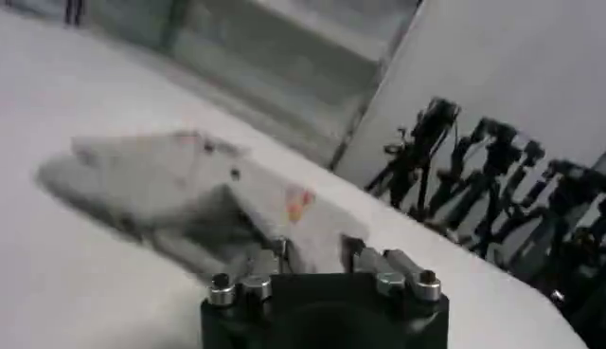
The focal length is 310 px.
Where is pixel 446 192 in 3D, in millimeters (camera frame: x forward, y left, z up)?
(1121, -501, -42)

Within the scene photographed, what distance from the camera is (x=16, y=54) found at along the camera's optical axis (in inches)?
18.63

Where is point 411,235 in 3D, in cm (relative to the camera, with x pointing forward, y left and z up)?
(55.7, -18.6, -9.8)

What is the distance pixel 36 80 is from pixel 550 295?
1.384 m

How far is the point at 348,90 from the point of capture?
52.61 inches

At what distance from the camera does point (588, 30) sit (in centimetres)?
132.0

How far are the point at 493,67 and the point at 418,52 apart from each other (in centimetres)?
34.3

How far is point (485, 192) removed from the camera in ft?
3.657

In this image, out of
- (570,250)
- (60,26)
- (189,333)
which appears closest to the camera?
(189,333)

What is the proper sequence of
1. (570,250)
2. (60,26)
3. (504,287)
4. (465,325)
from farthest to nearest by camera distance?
(570,250) → (60,26) → (504,287) → (465,325)

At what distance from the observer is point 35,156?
28.9 cm

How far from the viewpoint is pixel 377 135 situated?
154.6 centimetres

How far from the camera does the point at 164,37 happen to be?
1411mm

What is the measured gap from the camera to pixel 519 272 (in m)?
1.103

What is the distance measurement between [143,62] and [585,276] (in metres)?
1.727

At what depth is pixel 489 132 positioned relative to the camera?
3.478 ft

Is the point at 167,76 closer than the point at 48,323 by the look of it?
No

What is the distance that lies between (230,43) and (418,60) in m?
0.860

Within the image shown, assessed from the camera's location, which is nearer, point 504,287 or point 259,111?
point 504,287

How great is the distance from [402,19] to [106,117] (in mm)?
1217

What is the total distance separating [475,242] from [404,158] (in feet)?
1.553

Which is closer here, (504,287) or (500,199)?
(504,287)

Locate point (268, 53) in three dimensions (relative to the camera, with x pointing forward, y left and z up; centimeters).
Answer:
(137.2, 16.8, 55.4)
